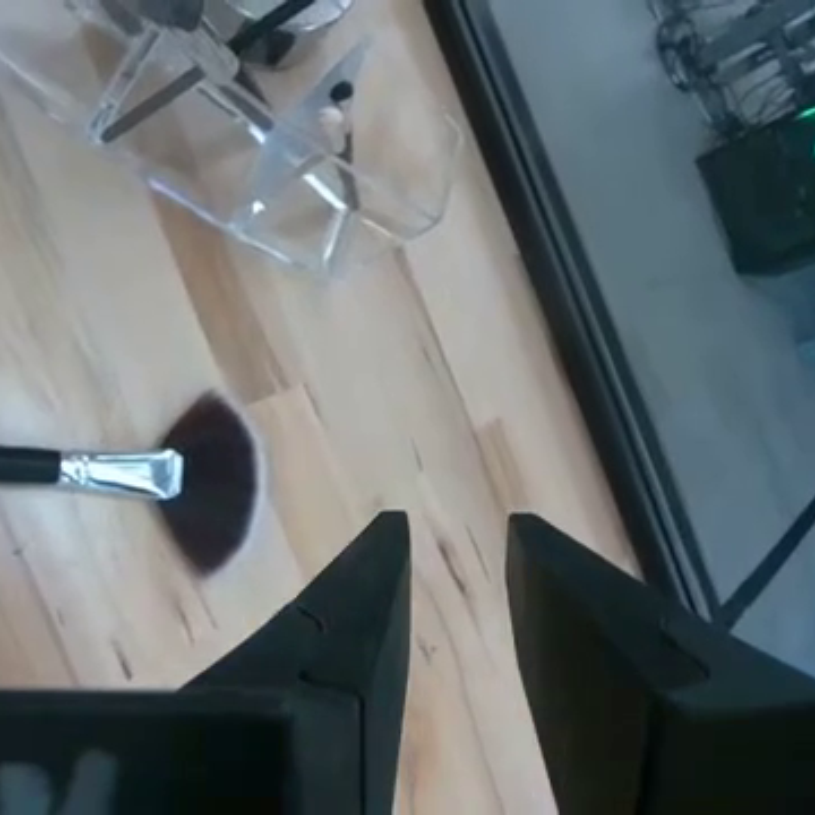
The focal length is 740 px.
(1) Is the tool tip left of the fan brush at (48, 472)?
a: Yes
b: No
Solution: b
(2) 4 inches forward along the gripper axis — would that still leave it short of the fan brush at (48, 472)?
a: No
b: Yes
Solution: b
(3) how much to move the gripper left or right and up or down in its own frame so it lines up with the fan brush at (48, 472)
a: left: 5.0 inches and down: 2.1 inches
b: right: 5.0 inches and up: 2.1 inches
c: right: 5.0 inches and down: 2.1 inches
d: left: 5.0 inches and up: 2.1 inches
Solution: a
